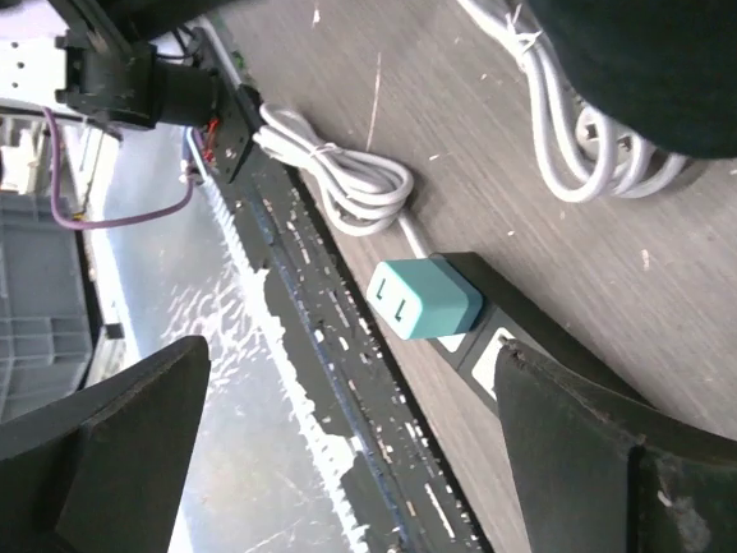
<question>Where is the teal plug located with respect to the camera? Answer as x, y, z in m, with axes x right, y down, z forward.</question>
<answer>0.029, 0.006, 0.266</answer>
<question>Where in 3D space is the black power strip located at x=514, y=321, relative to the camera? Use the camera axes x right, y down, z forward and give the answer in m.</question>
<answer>0.078, 0.019, 0.277</answer>
